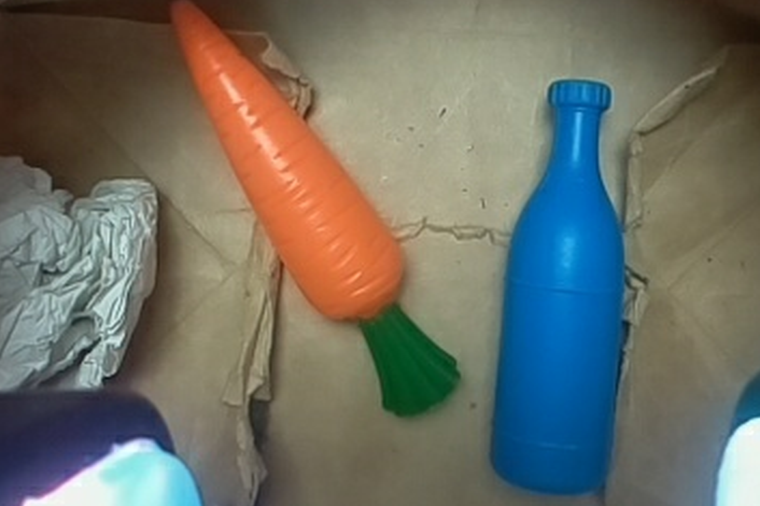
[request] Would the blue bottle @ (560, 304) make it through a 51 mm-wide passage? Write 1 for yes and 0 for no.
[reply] 1
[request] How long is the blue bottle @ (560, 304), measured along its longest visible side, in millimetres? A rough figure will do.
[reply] 110 mm.
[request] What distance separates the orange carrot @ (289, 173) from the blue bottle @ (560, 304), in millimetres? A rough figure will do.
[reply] 78 mm.
